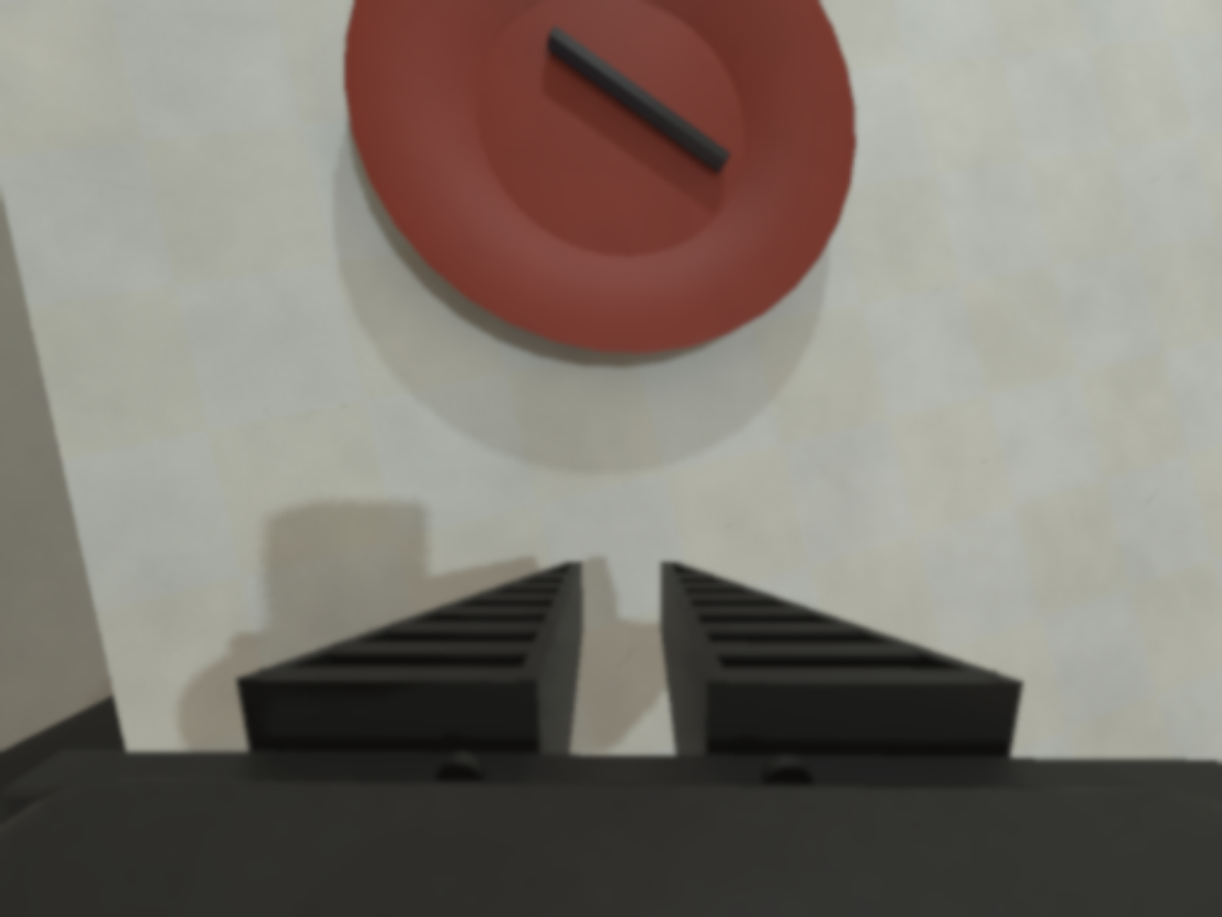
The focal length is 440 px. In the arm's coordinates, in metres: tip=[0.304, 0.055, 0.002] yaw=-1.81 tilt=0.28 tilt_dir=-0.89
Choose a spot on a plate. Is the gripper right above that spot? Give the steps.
Plate: pixel (597, 177)
Where the gripper would land: (601, 564)
Gap right in the picture ≈ -0.002 m
Gap up in the picture ≈ 0.129 m
Picture right, in the arm's axes = (cos(yaw), sin(yaw)) = (cos(-1.81), sin(-1.81)) = (-0.237, -0.972)
Picture up, in the arm's axes = (-sin(yaw), cos(yaw)) = (0.972, -0.237)
Move = gap right * picture right + gap up * picture up = -0.002 * (-0.237, -0.972) + 0.129 * (0.972, -0.237) = (0.126, -0.029) m
Goal = tip + move = (0.304, 0.055) + (0.126, -0.029) = (0.430, 0.026) m
Distance to move = sqrt(0.126^2 + (-0.029)^2) = 0.129 m
Lined up (within 0.02 m)? 0.129 >= 0.02, so no
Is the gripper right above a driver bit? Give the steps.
Driver bit: pixel (636, 99)
Where the gripper would land: (601, 564)
Gap right in the picture ≈ 0.011 m
Gap up in the picture ≈ 0.154 m
Picture right, in the arm's axes = (cos(yaw), sin(yaw)) = (cos(-1.81), sin(-1.81)) = (-0.237, -0.972)
Picture up, in the arm's axes = (-sin(yaw), cos(yaw)) = (0.972, -0.237)
Move = gap right * picture right + gap up * picture up = 0.011 * (-0.237, -0.972) + 0.154 * (0.972, -0.237) = (0.147, -0.047) m
Goal = tip + move = (0.304, 0.055) + (0.147, -0.047) = (0.451, 0.008) m
Distance to move = sqrt(0.147^2 + (-0.047)^2) = 0.154 m
Lined up (within 0.02 m)? 0.154 >= 0.02, so no
